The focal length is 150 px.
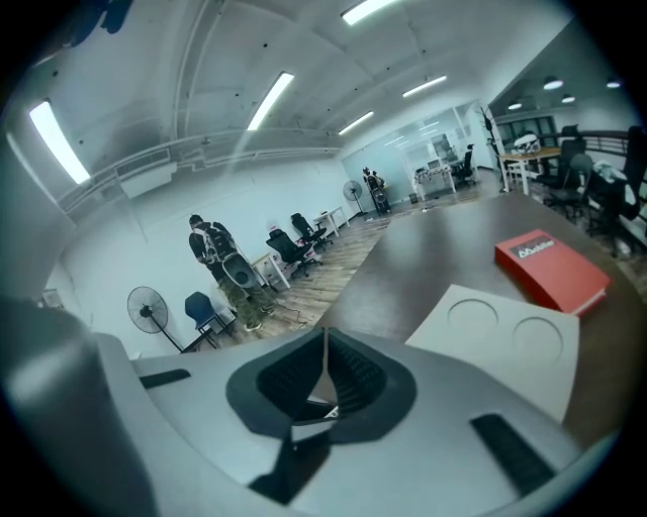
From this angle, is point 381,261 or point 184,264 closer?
point 381,261

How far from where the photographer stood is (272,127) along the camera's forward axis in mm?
3048

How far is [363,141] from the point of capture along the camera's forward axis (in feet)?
14.604

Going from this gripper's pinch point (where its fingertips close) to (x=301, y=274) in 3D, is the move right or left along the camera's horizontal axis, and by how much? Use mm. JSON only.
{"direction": "left", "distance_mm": 447}

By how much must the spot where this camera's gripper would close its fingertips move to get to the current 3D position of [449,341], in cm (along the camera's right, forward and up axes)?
(18.1, 5.4, -6.8)

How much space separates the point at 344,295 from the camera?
467mm

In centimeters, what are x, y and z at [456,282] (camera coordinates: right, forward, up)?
(31.4, 29.4, -6.4)

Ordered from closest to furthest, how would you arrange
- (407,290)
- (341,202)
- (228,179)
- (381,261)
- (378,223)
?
(407,290) → (381,261) → (228,179) → (378,223) → (341,202)

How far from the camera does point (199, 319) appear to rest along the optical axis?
6.282 feet

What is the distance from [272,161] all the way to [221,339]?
428.8 centimetres

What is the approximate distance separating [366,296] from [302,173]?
15.623 feet

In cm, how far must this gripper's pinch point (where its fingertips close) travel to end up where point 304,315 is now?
177.8

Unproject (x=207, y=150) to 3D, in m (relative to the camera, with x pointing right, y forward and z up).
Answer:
(-2.391, 2.301, 2.145)

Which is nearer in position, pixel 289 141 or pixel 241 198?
pixel 241 198

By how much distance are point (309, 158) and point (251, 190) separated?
96.47 inches

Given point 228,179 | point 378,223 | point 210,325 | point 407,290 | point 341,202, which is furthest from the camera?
point 341,202

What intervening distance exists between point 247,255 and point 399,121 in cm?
578.9

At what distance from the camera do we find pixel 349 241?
11.440ft

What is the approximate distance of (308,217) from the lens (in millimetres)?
4345

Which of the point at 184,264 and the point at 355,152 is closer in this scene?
the point at 184,264

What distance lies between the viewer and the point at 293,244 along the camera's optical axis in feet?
10.268

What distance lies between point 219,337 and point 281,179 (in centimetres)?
393.2

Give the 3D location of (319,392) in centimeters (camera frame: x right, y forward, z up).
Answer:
(-0.9, 23.1, -26.0)

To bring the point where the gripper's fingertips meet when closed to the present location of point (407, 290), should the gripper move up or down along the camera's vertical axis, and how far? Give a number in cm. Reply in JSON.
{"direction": "down", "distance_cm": 3.8}

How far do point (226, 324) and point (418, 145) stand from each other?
6684mm

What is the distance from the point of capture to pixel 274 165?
3.696 metres

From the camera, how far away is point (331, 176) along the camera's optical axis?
5.110 meters
